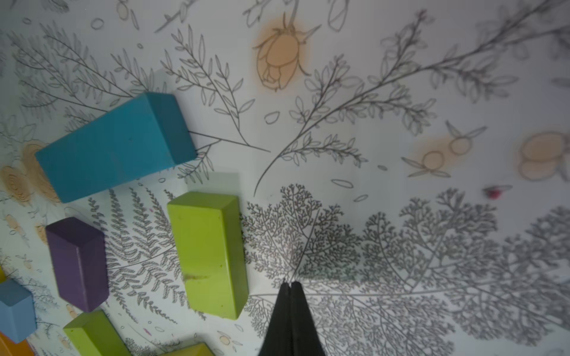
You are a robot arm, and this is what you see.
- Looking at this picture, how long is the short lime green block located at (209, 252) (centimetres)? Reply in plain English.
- Tip to tip, the short lime green block located at (209, 252) measures about 6.2 cm.
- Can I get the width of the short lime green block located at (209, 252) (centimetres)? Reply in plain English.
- To grasp the short lime green block located at (209, 252), the gripper must open about 3.2 cm.
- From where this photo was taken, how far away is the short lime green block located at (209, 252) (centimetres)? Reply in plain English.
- The short lime green block located at (209, 252) appears at a camera distance of 9.4 cm.
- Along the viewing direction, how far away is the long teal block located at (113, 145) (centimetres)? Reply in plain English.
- The long teal block located at (113, 145) lies at roughly 9.1 cm from the camera.
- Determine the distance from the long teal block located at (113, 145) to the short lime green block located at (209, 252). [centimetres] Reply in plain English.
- The short lime green block located at (209, 252) lies at a distance from the long teal block located at (113, 145) of about 6.4 cm.
